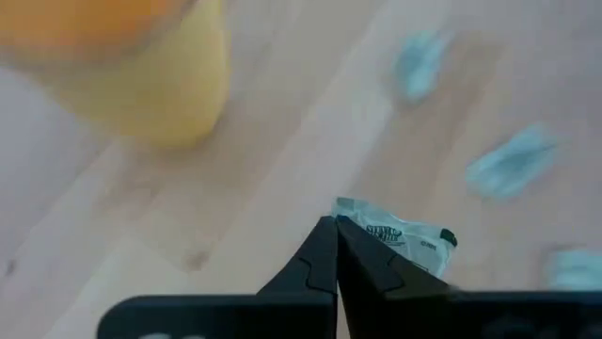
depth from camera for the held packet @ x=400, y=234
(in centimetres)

12.0 centimetres

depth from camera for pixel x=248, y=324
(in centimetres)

3.5 centimetres

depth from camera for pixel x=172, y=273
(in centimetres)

16.7 centimetres

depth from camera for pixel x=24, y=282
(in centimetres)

16.1 centimetres

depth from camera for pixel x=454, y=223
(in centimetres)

18.5 centimetres

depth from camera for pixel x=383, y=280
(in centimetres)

6.3 centimetres

